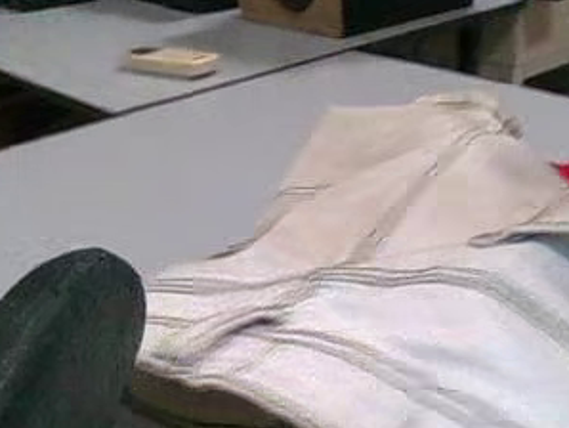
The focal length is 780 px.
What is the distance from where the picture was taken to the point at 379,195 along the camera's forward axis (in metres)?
0.367

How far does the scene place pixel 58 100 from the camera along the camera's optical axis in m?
0.847

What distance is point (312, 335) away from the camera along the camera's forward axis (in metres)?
0.222

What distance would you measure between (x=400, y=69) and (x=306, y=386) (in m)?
0.696

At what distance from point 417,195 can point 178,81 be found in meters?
0.551

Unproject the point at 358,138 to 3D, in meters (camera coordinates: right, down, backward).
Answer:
(0.047, -0.049, -0.501)

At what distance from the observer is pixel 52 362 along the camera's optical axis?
0.242 feet

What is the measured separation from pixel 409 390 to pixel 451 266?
6.4 centimetres

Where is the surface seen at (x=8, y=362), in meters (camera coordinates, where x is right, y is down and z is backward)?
(-0.025, 0.014, -0.070)

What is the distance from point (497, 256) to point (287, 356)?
0.090 metres

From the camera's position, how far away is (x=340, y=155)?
490 mm

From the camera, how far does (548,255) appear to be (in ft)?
0.886

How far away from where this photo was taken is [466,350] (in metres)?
0.222

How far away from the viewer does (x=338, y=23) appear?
3.204 ft

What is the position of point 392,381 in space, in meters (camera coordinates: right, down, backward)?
(0.029, 0.046, -0.208)

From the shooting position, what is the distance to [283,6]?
1060 millimetres
